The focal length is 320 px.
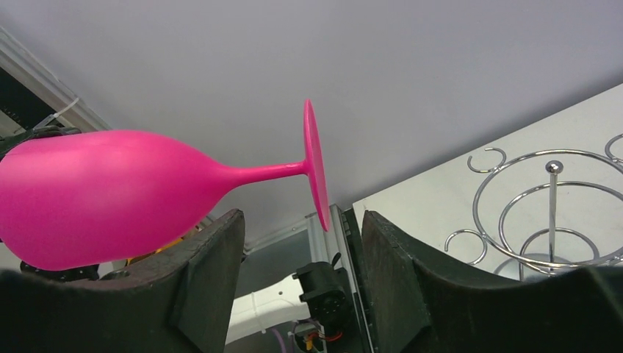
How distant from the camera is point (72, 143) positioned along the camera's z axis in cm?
17.5

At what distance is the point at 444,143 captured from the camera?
743 millimetres

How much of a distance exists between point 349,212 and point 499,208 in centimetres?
33.1

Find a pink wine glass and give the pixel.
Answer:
[111,195]

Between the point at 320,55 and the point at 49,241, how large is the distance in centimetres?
51.4

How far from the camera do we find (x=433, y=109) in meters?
0.680

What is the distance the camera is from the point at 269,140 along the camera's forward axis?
69.5 cm

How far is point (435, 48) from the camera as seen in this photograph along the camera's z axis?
596mm

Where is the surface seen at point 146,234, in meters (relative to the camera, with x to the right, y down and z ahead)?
(-0.090, 0.033, 0.176)

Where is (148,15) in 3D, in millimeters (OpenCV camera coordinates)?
(-263, -263, 518)

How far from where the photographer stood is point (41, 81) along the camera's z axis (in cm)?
55.1

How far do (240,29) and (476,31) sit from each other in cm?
42.8

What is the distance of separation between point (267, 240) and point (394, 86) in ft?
1.687

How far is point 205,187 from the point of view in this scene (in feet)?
0.592

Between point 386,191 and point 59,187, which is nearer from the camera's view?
point 59,187

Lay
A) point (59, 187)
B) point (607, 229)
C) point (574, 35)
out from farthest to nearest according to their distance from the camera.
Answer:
1. point (574, 35)
2. point (607, 229)
3. point (59, 187)

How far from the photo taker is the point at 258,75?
0.598m

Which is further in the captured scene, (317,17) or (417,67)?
(417,67)
